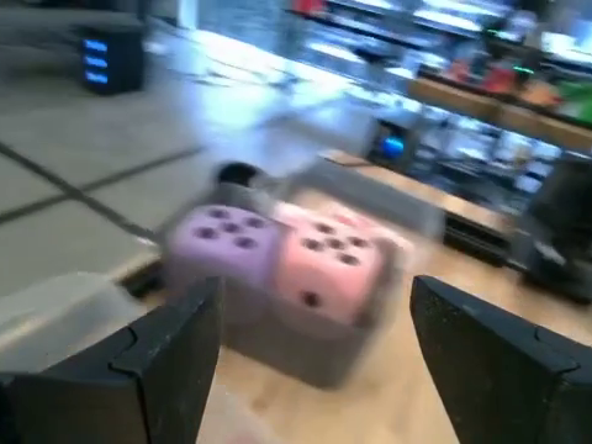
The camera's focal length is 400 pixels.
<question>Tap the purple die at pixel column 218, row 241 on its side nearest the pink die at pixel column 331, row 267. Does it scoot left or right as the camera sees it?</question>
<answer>left</answer>
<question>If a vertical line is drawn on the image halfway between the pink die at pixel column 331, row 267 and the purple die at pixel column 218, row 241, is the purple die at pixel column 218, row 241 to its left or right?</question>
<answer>left</answer>
